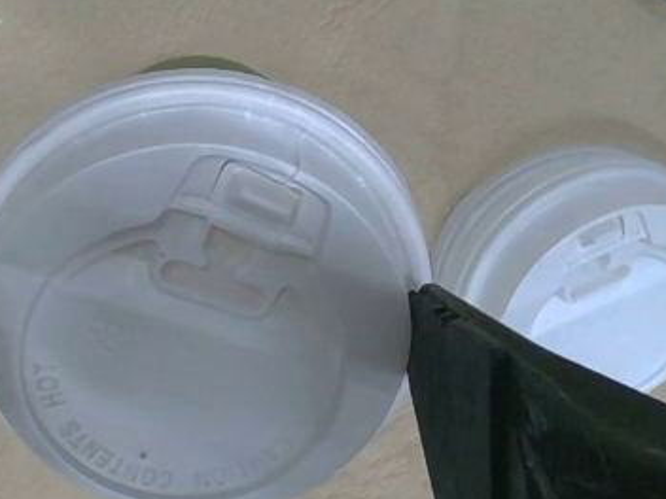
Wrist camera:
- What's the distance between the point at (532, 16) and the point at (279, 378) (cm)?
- The distance is about 15.5 cm.
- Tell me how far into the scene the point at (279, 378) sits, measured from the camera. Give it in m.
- It's 0.153 m away.
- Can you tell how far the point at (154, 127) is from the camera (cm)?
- Approximately 13.3 cm.
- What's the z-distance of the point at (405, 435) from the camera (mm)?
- Looks like 309 mm.
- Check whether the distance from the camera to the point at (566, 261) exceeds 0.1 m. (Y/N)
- Y
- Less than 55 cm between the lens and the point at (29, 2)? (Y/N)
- Y
